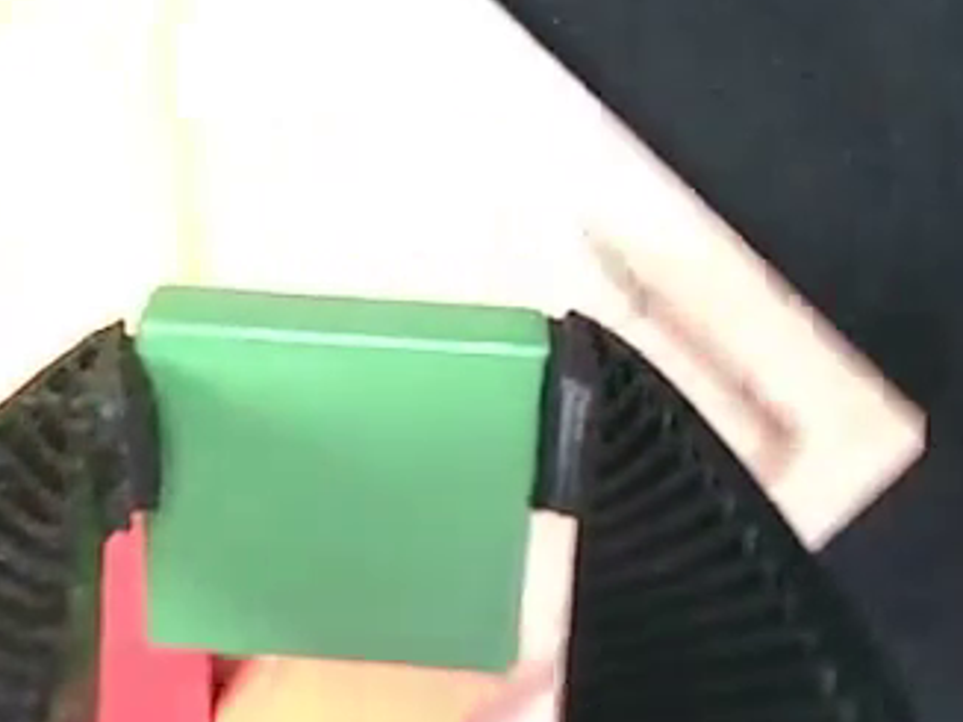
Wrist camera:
(1) What's the straight distance from the green square @ (340, 493) over to the wooden tray @ (749, 361)?
Solution: 5.9 centimetres.
(2) Estimate the green square @ (340, 493)'s real width, not how big it looks in the image.
Solution: 3.5 centimetres.
(3) Is the green square @ (340, 493) nearer the camera than the wooden tray @ (749, 361), or is it the reverse?
Solution: The green square.
